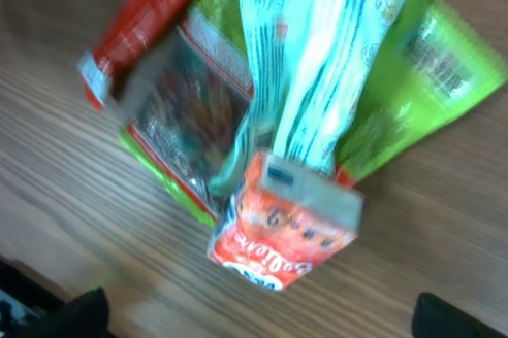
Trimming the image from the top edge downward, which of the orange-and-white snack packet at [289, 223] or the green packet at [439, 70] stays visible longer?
The orange-and-white snack packet
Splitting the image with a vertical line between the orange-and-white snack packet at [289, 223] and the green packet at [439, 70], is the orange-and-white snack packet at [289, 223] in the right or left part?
Left
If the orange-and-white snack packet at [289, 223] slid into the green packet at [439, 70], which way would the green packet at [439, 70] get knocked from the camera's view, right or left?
Right
